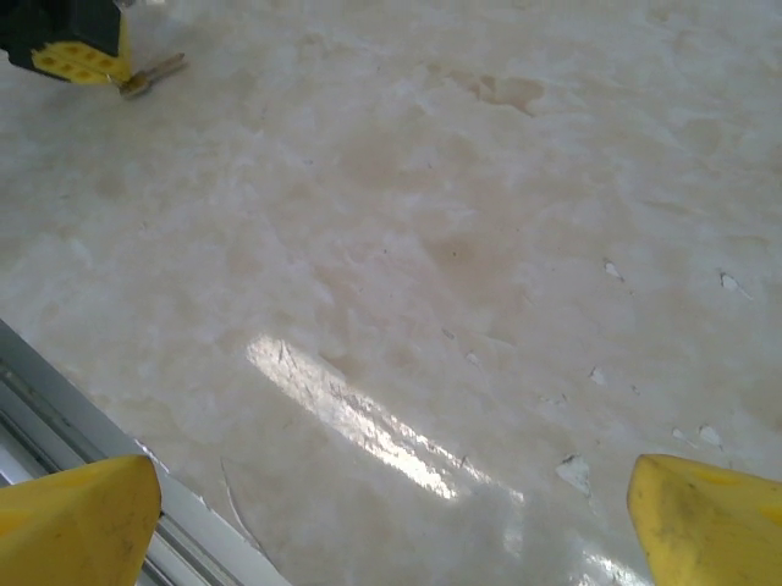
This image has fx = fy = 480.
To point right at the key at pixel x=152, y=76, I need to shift 17 centimetres left and 7 centimetres up.
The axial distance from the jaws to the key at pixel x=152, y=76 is 31 centimetres.
